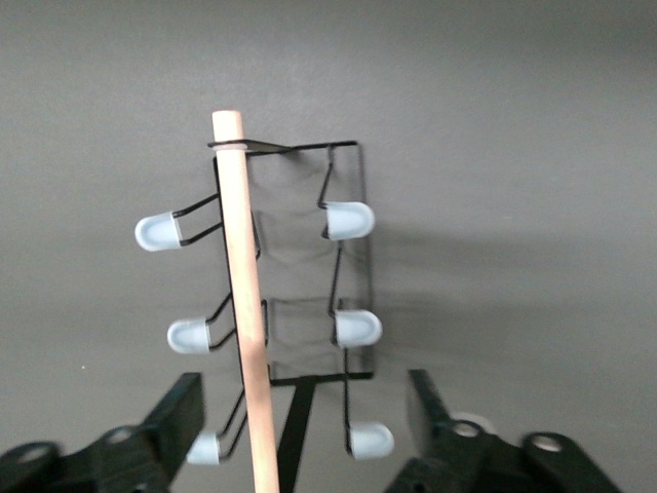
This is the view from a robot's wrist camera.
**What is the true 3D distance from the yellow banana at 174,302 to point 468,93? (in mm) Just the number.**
No yellow banana in this image

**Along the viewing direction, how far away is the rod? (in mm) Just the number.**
202

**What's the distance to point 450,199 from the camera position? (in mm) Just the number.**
359

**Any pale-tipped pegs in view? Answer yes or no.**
Yes

